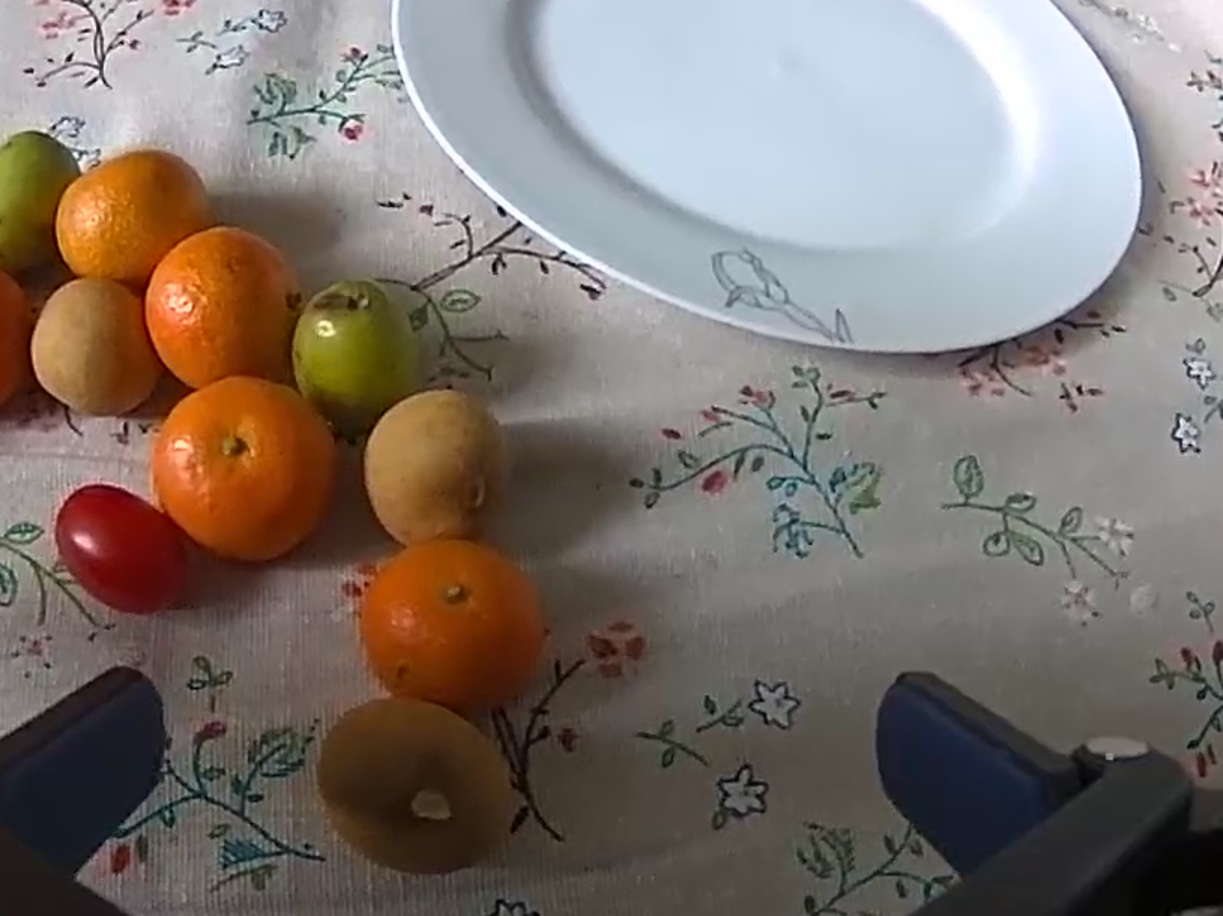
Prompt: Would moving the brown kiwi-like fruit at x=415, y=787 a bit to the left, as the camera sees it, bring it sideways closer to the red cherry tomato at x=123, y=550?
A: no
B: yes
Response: B

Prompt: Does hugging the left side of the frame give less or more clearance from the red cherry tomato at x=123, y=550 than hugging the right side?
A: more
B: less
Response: B

